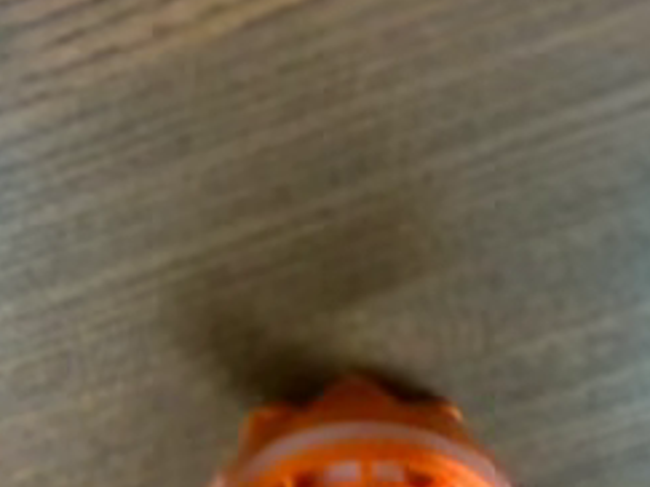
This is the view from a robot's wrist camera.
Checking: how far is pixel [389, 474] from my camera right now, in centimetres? About 12.2 cm.
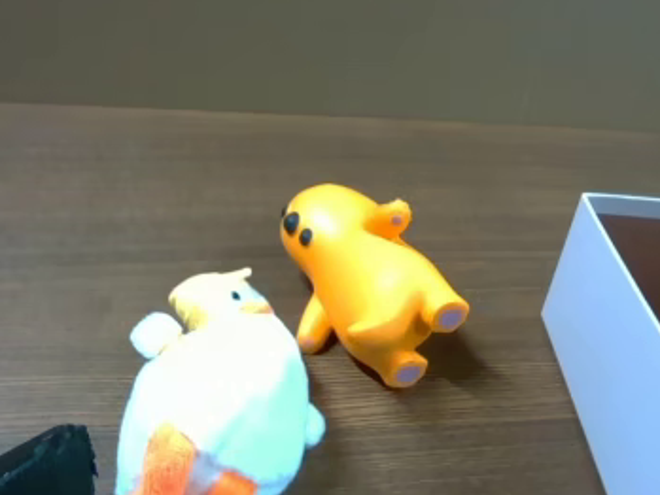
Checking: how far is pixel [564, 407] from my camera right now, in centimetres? About 32.3 cm.
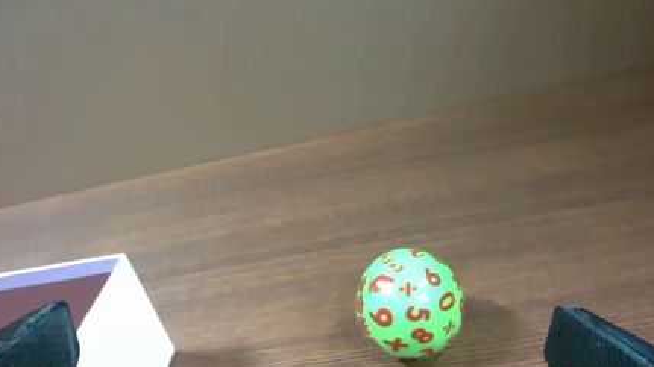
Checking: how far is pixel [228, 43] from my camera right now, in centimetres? About 57.6 cm.
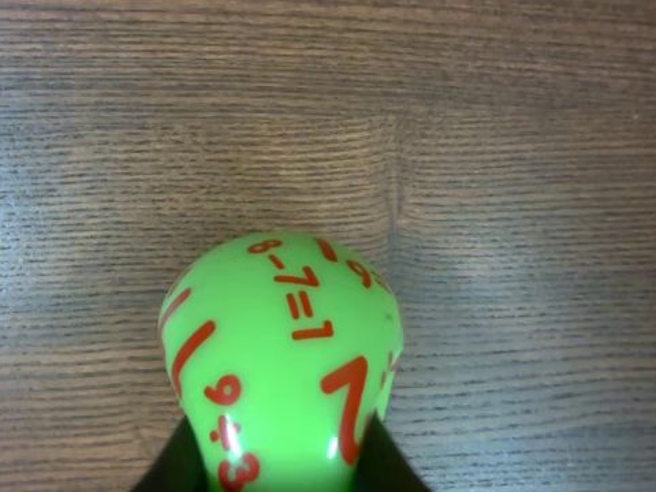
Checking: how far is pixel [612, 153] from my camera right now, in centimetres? About 14.8 cm.
